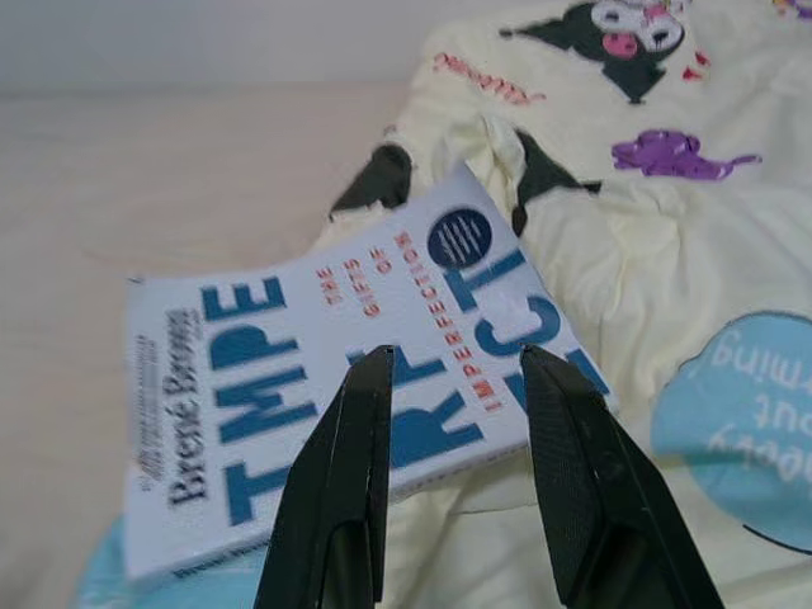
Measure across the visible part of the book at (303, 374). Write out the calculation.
Real size ≈ 19.3 cm
Endpoints: (130, 439), (541, 285)
Apparent size = √((541 - 130)² + (439 - 285)²) = 439 px
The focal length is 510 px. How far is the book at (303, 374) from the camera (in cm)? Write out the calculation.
Depth = focal length · real size / apparent size = 510 · 19.3 / 439 = 22.4 cm
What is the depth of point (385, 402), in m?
0.088
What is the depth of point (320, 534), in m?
0.065
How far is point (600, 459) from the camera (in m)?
0.074
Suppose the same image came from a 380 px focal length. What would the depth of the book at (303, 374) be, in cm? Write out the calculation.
Depth = focal length · real size / apparent size = 380 · 19.3 / 439 = 16.7 cm
